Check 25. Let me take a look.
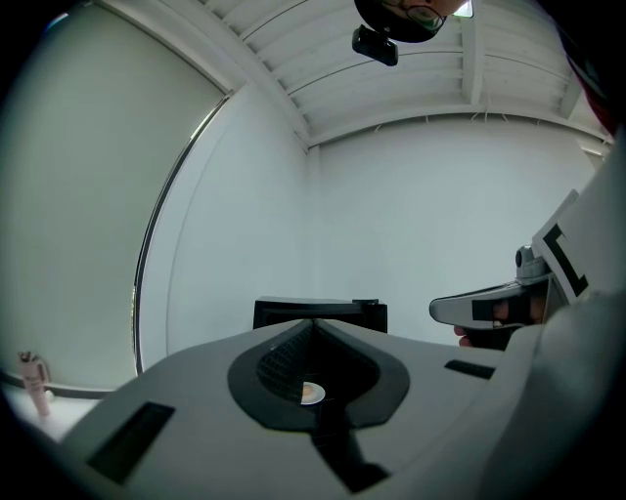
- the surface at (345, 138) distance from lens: 5.1 feet
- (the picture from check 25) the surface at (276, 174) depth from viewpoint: 3.7 feet
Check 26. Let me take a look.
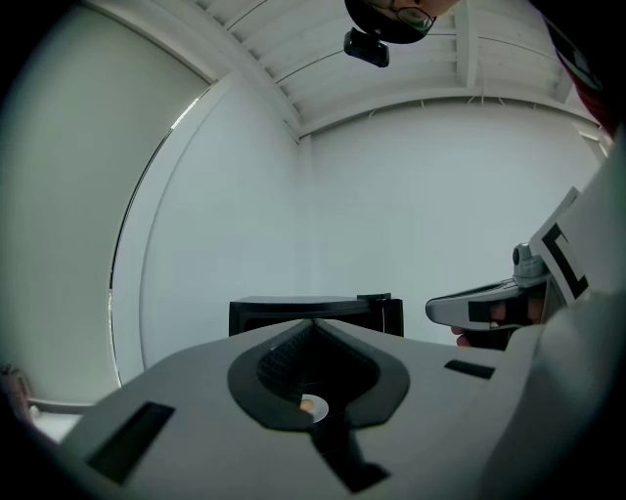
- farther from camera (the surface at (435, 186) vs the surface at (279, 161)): the surface at (279, 161)
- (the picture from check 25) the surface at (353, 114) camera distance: 4.4 feet
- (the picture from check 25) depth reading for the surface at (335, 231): 4.2 feet
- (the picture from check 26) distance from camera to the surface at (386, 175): 3.5 feet
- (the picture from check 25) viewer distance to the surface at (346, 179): 4.5 feet
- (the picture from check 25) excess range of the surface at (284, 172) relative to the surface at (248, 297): 1.4 feet
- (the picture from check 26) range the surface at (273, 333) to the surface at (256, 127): 4.6 feet
